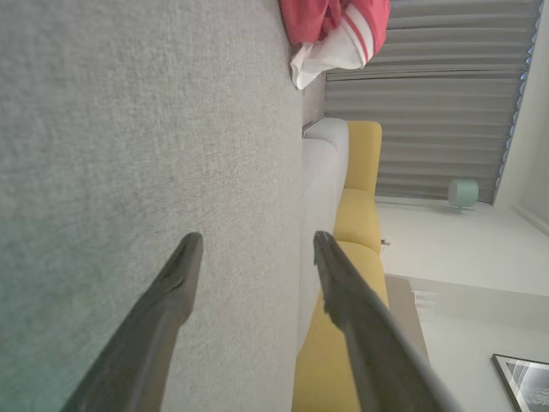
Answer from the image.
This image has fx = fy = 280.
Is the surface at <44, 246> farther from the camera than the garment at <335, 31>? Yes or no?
No.
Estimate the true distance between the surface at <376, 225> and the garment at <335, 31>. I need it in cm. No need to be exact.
approx 198 cm
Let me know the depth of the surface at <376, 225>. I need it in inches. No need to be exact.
Roughly 82 in.
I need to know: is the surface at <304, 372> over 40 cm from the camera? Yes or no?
Yes.
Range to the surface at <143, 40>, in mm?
That's 95 mm.
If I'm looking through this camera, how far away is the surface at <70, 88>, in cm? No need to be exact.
7 cm.
